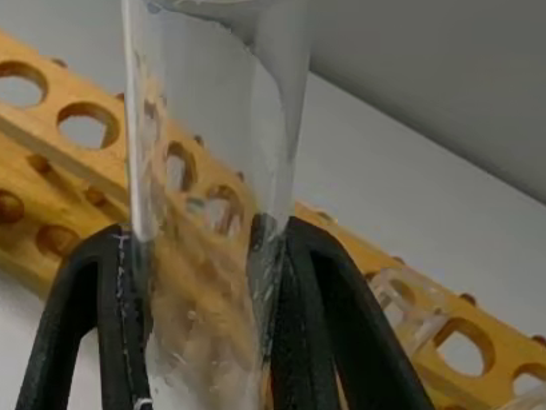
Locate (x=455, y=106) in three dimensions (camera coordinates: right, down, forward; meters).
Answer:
(0.094, -0.051, 0.489)

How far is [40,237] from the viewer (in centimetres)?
35.5

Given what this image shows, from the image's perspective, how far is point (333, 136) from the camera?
0.476m

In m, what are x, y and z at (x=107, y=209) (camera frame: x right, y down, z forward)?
(-0.073, 0.002, 0.374)

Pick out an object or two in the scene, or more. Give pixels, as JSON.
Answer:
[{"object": "emptied test tube", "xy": [215, 239]}]

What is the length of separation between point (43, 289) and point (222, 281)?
24.1cm

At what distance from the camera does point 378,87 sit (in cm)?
50.1

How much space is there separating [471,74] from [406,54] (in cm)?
3.5

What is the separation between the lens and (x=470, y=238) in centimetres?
46.2

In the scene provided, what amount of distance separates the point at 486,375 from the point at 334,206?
0.539 ft

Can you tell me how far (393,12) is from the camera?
0.472m

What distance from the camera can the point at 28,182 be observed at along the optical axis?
369mm

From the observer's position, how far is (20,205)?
0.362 meters

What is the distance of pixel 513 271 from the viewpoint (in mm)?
456
